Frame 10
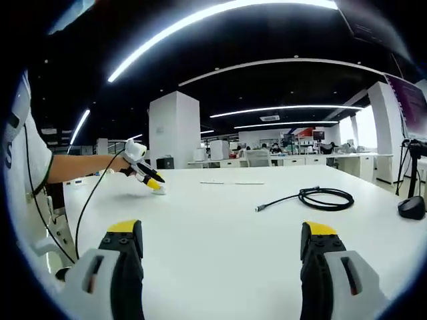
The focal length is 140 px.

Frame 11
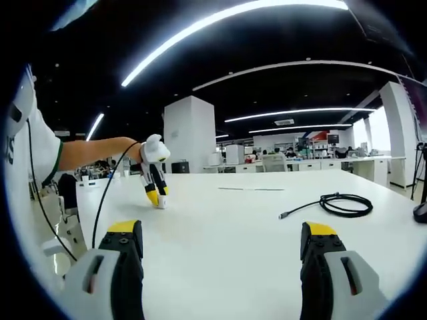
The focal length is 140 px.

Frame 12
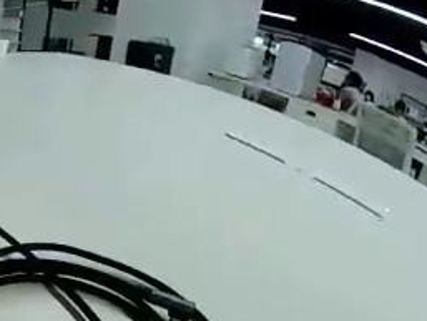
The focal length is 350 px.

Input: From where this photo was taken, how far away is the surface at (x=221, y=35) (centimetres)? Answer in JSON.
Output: {"result_cm": 341.3}
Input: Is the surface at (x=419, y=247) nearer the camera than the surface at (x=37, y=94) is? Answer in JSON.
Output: {"result": true}
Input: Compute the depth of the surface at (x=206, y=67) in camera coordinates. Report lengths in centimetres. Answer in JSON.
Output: {"result_cm": 338.7}
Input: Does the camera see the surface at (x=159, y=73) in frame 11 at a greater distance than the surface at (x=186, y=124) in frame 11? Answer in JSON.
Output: {"result": false}
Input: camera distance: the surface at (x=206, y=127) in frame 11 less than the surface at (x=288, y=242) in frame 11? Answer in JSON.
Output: {"result": false}
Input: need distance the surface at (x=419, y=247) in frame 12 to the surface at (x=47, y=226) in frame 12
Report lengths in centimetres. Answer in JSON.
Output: {"result_cm": 45.8}
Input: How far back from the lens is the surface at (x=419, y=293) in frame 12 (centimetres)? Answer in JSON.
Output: {"result_cm": 29.4}
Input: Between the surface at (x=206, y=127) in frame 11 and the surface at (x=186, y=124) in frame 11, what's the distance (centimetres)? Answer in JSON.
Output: {"result_cm": 61.7}
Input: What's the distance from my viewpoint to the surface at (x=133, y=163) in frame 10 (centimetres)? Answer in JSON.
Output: {"result_cm": 44.3}
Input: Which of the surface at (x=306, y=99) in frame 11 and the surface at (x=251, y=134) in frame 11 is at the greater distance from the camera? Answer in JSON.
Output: {"result": "surface at (x=251, y=134) in frame 11"}
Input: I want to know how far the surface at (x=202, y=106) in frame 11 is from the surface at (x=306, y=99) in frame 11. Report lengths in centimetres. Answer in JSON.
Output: {"result_cm": 326.4}
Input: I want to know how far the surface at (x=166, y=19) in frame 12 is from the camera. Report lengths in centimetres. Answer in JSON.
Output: {"result_cm": 323.9}
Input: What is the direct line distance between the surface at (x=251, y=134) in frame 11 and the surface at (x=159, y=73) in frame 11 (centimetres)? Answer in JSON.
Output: {"result_cm": 400.4}
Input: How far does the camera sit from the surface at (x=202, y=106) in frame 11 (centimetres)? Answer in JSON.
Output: {"result_cm": 368.7}
